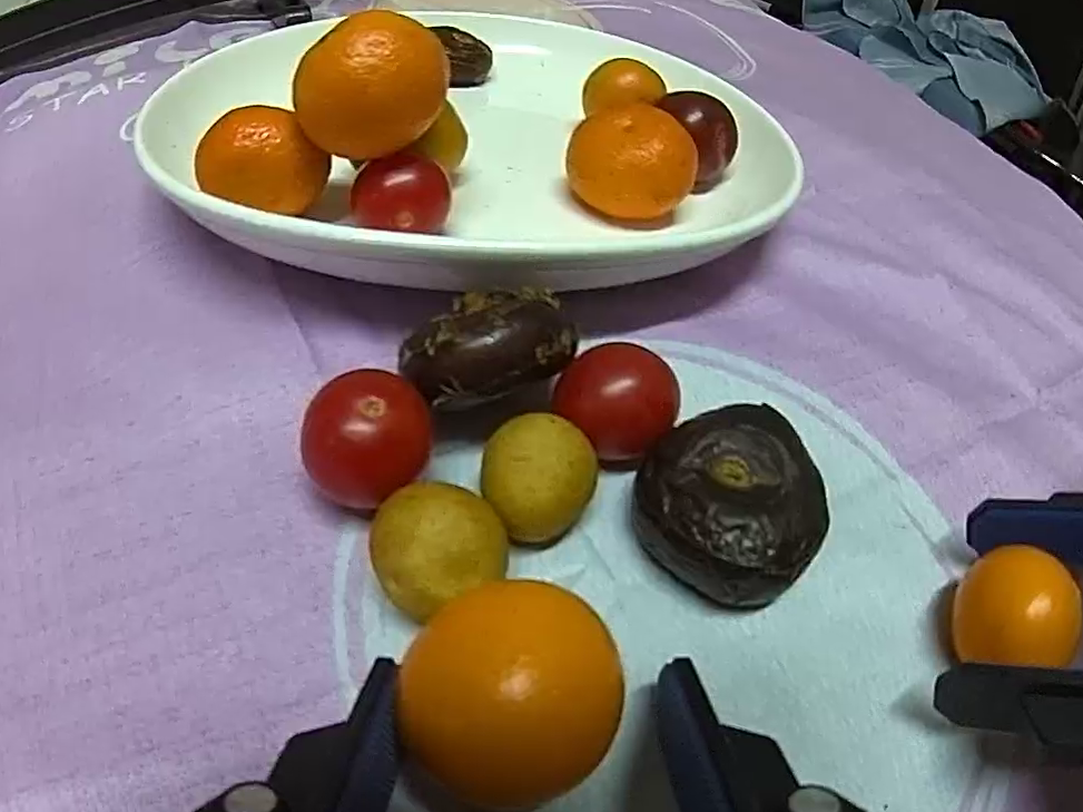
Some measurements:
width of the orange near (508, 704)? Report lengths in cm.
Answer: 3.4
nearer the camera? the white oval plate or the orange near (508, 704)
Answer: orange
